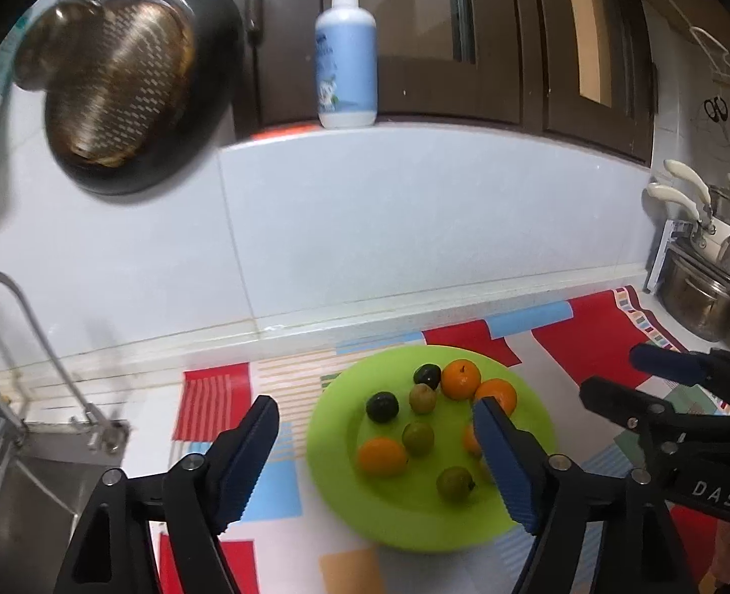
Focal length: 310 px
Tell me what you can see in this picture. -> I see a kitchen counter with a green plate of small round orange, green and dark items on a colourful cloth, with a sink to the left, pots to the right, and a pan and a bottle above.
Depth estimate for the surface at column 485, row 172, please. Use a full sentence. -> The camera sees the surface at column 485, row 172 at a depth of 30 cm.
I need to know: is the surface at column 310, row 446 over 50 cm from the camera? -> No.
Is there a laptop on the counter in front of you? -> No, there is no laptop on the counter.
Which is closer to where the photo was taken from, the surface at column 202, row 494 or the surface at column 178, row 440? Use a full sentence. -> In the comparison between the surface at column 202, row 494 and the surface at column 178, row 440, the closer to the camera is the surface at column 202, row 494.
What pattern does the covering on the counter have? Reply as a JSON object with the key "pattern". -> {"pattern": "patchwork of coloured blocks and stripes"}
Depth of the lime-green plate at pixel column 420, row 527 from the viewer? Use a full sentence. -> From the viewpoint of this photo, the lime-green plate at pixel column 420, row 527 is 17 cm away.
